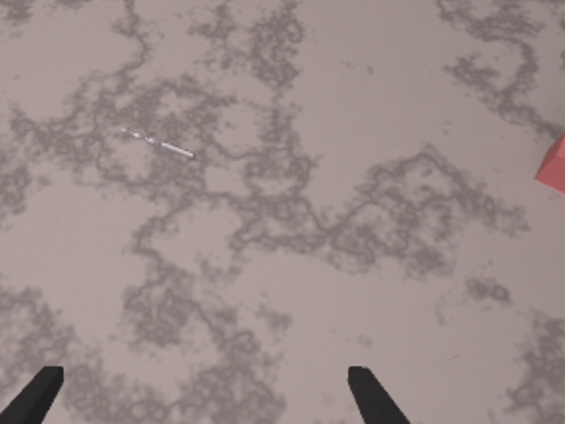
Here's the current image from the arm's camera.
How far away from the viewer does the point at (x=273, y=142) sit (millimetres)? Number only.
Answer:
420
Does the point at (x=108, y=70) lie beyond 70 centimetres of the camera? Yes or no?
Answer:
No.
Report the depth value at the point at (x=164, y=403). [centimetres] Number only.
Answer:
32.3
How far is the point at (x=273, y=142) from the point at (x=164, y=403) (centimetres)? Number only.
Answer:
19.9
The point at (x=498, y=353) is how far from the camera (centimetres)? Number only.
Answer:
36.1
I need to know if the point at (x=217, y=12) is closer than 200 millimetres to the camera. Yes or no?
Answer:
No.
